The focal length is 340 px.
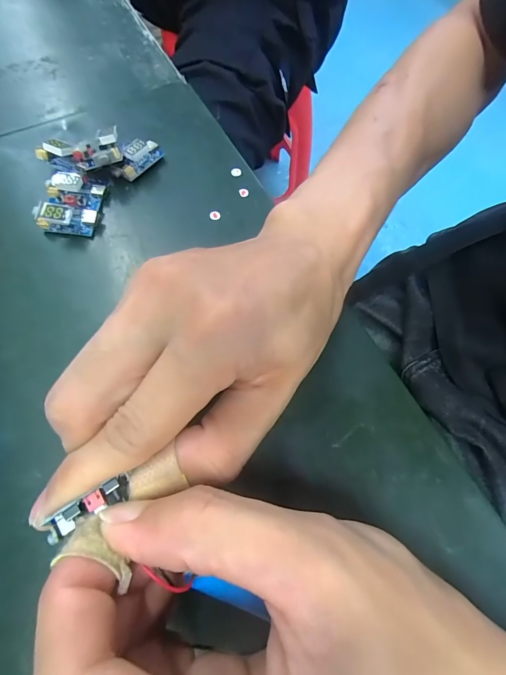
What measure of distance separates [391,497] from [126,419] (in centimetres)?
11.5

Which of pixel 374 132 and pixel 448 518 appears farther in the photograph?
pixel 374 132

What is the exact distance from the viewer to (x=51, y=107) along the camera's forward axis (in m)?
0.229

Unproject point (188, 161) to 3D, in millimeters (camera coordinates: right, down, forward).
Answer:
(-41, -112, 215)

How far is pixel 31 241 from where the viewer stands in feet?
0.617

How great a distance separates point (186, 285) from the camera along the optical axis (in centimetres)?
9.6

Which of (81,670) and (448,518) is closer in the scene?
(81,670)

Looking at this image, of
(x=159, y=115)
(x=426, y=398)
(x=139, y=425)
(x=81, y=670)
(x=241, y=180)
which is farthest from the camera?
(x=426, y=398)

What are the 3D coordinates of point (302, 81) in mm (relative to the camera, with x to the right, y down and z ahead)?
(83, -432, 573)

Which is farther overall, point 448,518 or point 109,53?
point 109,53

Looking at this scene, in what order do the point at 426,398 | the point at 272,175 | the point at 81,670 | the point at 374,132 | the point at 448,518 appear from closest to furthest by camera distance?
the point at 81,670, the point at 448,518, the point at 374,132, the point at 426,398, the point at 272,175

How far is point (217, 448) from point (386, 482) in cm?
8.7

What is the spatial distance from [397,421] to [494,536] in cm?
5.6

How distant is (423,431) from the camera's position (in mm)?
154

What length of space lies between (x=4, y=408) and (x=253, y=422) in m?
0.121

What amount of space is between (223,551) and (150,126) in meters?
0.246

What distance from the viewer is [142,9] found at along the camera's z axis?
688 mm

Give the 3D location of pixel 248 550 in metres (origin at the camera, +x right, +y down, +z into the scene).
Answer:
(-0.001, 0.051, 0.081)

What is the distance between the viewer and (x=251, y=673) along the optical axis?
9.5 cm

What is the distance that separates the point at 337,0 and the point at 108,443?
76.1cm

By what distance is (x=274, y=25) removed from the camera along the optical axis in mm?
495

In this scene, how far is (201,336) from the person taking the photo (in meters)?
0.089

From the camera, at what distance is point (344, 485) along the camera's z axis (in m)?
0.146
